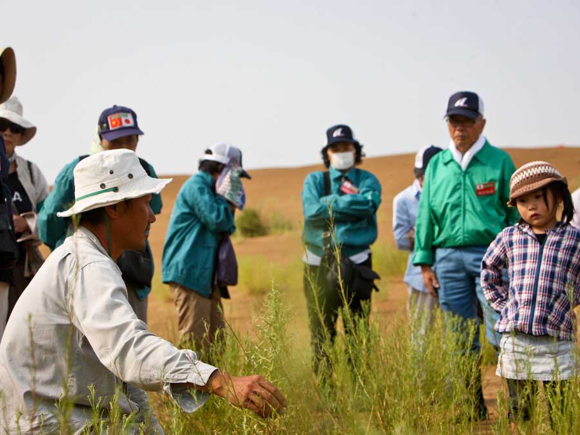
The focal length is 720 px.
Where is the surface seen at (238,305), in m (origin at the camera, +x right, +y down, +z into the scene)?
(-0.84, 1.43, 11.64)

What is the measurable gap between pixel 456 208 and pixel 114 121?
2400 millimetres

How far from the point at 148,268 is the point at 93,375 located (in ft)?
5.89

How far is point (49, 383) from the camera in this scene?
2408mm

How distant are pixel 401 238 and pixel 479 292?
1816 mm

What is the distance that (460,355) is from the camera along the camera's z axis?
3686mm

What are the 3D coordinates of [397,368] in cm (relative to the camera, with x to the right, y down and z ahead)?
(53, 75, 357)

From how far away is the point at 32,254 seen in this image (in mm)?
4816

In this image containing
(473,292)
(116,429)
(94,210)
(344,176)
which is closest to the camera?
(116,429)

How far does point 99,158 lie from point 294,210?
37.3 m

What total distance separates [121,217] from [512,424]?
1.84 meters

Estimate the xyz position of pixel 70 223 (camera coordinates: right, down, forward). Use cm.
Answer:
(-129, 4, 420)

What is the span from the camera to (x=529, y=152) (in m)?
68.5

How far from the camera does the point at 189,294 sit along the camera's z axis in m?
5.48

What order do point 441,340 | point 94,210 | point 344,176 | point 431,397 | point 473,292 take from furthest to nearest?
point 344,176, point 473,292, point 441,340, point 431,397, point 94,210

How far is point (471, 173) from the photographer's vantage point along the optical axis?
4.98 metres

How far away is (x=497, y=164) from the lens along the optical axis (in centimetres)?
496

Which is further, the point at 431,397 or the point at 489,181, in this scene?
the point at 489,181

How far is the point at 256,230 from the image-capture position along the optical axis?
86.8 ft

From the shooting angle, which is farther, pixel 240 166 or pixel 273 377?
pixel 240 166

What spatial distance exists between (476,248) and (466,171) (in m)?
0.55

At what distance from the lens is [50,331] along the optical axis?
2406 millimetres

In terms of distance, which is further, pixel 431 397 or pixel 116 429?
pixel 431 397
